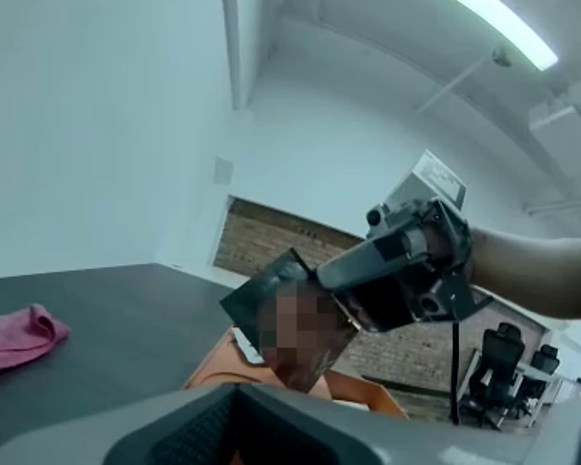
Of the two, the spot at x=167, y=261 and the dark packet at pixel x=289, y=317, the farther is the spot at x=167, y=261.
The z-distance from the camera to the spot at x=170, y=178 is 100.7 centimetres.
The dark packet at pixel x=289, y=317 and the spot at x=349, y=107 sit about 245.2 centimetres from each other.
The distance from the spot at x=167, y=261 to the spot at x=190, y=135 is 72.8 centimetres.
